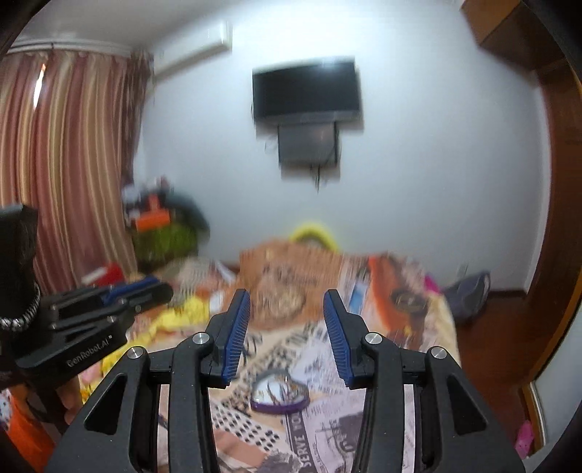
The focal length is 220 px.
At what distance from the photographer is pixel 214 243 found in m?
1.922

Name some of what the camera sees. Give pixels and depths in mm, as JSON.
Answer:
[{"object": "cluttered stand", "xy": [164, 229], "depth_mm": 1549}]

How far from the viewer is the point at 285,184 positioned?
1.564 meters

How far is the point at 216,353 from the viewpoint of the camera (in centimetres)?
7.0

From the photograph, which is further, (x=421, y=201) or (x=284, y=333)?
(x=421, y=201)

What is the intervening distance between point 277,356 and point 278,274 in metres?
0.392

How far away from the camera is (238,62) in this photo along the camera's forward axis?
1347mm

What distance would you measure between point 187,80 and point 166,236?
1.410 meters

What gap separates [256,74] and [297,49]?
360mm

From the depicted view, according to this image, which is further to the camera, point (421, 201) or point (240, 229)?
point (240, 229)

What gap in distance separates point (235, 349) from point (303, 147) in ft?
4.756

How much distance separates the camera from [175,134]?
1.712m

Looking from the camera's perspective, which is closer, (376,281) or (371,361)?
(371,361)

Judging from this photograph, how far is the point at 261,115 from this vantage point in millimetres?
1380

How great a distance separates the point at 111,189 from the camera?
148.5cm

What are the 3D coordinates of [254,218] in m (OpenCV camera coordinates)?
(-0.225, -0.173, 1.722)

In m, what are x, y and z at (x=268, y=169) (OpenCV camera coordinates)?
(-0.105, -0.513, 1.564)

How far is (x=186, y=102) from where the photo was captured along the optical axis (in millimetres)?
1588
